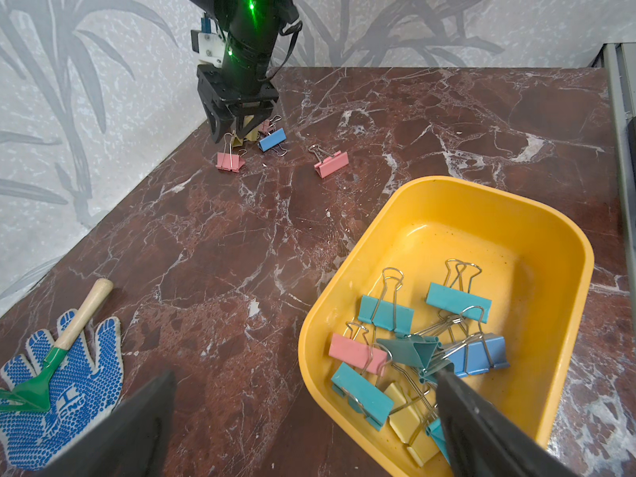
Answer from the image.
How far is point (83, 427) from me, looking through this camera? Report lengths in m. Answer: around 0.263 meters
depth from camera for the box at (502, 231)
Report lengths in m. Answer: around 0.290 meters
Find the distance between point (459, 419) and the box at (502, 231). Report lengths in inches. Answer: around 10.3 inches
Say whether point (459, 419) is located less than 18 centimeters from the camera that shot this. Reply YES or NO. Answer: YES
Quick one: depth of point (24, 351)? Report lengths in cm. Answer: around 33.5 centimeters
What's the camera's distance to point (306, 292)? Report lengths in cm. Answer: around 31.9 centimeters
